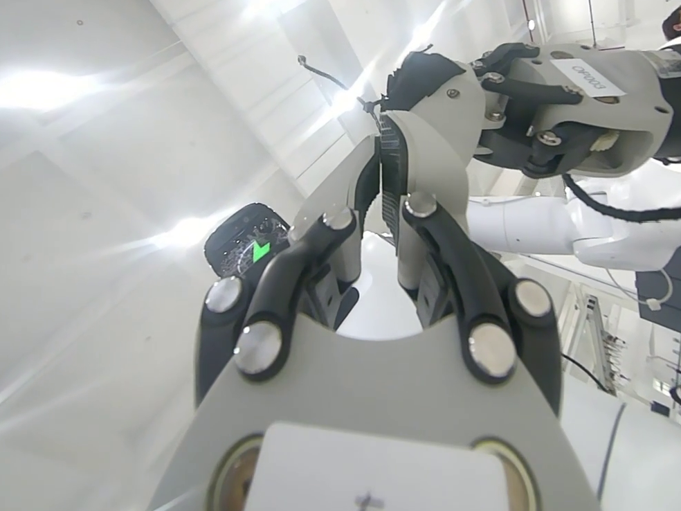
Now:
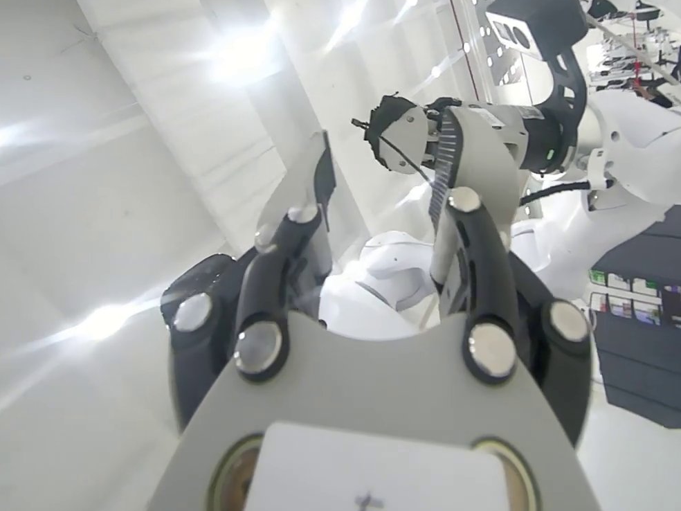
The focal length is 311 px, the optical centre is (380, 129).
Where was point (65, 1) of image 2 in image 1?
out of view
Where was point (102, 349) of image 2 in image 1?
[193, 254]
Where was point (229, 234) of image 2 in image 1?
[280, 161]
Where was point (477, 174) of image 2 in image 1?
moved
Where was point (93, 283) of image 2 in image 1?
[175, 204]
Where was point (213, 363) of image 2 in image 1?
on the gripper
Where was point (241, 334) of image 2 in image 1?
on the gripper
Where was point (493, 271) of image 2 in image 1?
on the gripper
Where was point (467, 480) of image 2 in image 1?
on the gripper
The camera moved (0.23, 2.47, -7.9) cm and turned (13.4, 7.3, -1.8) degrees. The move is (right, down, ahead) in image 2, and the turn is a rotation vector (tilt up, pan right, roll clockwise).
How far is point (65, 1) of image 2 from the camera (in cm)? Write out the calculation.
Same point in image 1: out of view, so can't triangulate
Estimated depth ~ 229.6 cm
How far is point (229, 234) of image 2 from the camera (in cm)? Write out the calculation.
Same point in image 1: (280, 161)
Lens distortion: small
With the camera's turn undone = (280, 161) rotated by (-13.4, -7.3, 1.8) degrees = (225, 237)
Parallax in x = 225 - 229 = -4 px, too small to triangulate
Estimated depth ~ 281.3 cm
